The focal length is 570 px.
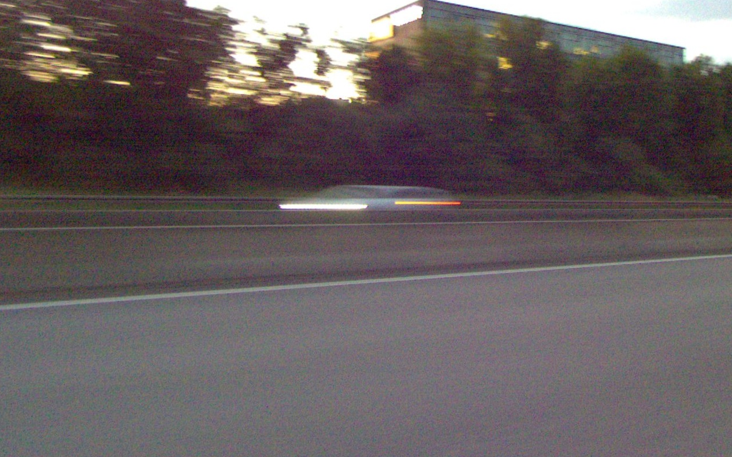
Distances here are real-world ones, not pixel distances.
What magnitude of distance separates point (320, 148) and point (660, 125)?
35.9m

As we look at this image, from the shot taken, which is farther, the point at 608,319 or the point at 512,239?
the point at 512,239

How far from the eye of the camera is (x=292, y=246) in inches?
372

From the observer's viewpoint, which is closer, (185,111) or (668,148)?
(185,111)

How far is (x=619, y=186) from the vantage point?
49.3m

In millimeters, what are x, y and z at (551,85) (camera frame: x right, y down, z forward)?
(15506, -11469, 45673)

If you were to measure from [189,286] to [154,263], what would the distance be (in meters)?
0.57

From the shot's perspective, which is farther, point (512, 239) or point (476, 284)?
point (512, 239)

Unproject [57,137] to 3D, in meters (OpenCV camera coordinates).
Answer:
(-16.52, -4.76, 32.10)

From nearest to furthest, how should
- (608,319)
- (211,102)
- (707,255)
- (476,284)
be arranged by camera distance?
(608,319) → (476,284) → (707,255) → (211,102)

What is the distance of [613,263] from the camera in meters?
11.6

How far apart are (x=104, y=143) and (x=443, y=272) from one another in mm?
32655

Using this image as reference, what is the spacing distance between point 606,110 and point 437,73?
17.9 metres

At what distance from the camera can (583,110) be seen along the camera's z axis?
53.6 m

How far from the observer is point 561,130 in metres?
47.1

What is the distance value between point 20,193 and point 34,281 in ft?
67.7

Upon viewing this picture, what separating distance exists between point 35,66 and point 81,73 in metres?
3.78

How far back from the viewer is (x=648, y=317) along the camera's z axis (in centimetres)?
657

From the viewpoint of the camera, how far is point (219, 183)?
3360 centimetres

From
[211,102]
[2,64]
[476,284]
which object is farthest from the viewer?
[211,102]

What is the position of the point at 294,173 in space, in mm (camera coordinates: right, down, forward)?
(-4381, -3304, 35970)

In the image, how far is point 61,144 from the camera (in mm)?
31590

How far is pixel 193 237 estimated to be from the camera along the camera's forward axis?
28.8 ft
